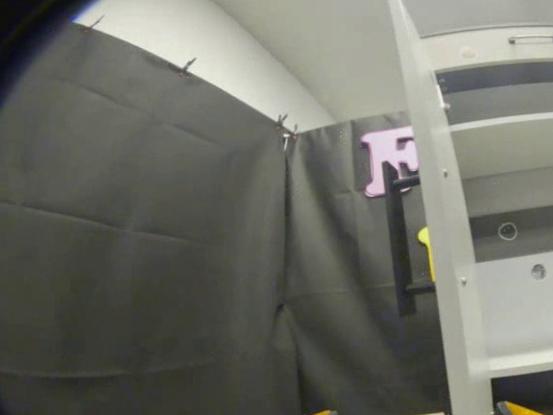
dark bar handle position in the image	column 398, row 235
